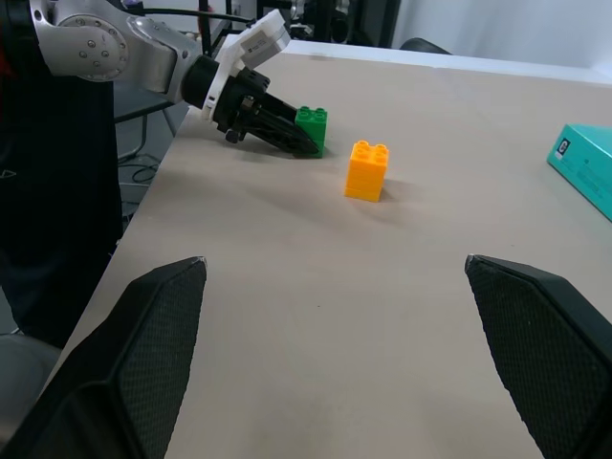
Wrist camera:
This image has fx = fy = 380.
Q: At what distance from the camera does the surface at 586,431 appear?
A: 0.061 m
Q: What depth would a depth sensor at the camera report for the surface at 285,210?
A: 0.316 m
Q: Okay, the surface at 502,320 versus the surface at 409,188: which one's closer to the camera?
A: the surface at 502,320
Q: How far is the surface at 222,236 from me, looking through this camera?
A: 0.285 m
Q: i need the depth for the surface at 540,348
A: 0.071 m
